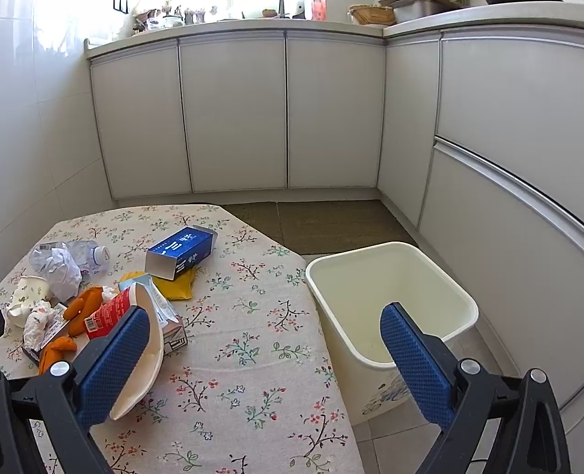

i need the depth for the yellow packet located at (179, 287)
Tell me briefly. Somewhere near 38.8 centimeters.
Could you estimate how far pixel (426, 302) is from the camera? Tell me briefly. That's 47.0 centimeters.
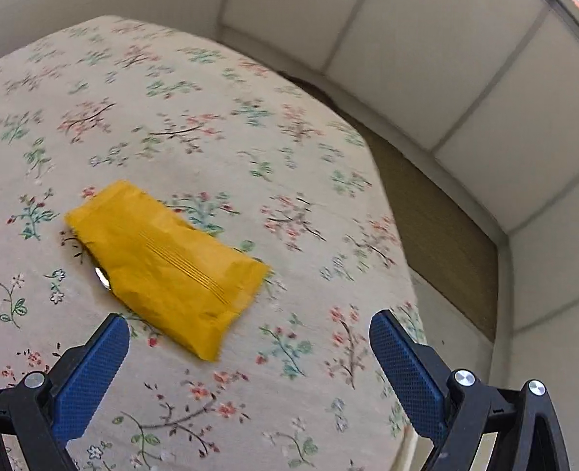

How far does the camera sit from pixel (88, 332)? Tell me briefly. 14.1 centimeters or so.
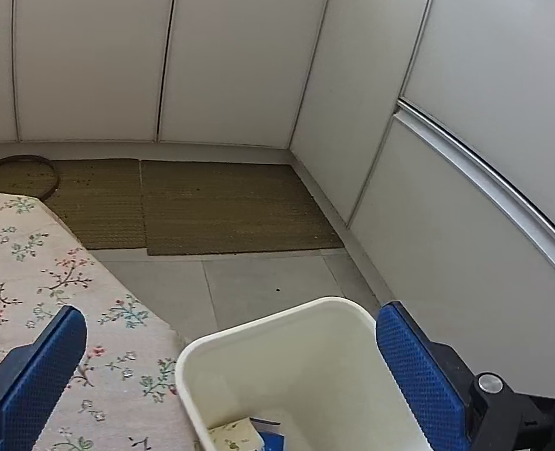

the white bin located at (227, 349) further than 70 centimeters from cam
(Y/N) N
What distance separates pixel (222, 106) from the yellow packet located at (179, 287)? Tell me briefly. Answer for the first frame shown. I get 83.2 centimeters.
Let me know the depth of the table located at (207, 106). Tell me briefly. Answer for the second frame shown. The depth is 26.4 centimeters.
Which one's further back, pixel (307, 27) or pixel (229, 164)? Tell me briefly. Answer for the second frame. Pixel (307, 27) lies farther out.
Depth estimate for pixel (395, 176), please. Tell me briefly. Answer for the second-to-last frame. Pixel (395, 176) sits about 83.1 centimeters away.
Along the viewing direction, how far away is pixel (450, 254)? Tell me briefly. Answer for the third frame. About 56.2 centimeters.
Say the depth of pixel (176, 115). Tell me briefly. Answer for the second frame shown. The depth is 24.4 centimeters.
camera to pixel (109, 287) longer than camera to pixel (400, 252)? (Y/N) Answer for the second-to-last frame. N
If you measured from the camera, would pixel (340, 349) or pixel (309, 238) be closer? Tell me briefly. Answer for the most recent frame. The closer one is pixel (340, 349).
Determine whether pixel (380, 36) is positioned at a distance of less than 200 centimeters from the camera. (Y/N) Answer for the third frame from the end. Y
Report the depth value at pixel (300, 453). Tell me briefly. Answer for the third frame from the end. Pixel (300, 453) sits about 20.6 centimeters away.
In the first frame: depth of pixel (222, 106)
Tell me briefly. Somewhere near 98.3 centimeters.
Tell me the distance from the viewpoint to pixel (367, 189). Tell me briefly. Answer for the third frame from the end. Around 125.5 centimeters.
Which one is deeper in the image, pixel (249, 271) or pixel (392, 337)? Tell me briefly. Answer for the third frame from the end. My answer is pixel (249, 271).
